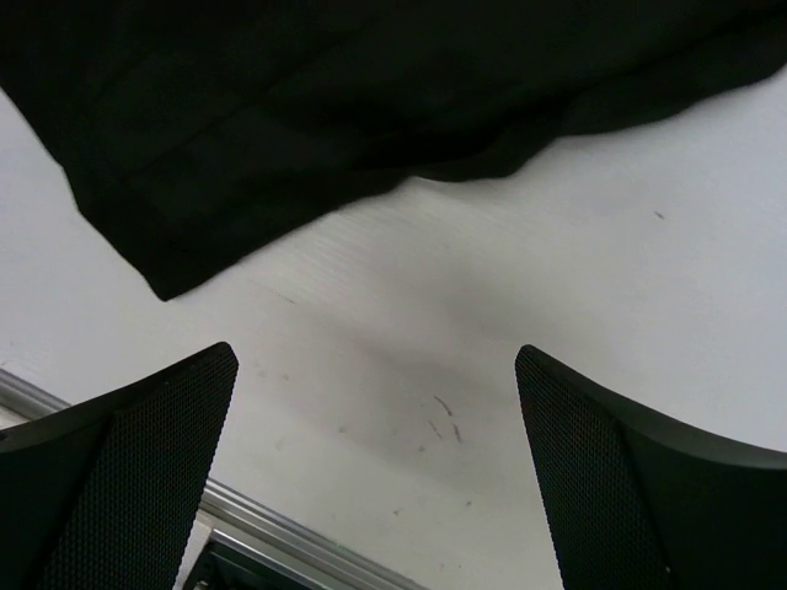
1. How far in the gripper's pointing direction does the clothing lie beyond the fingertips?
13.6 cm
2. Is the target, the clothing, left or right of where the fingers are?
left
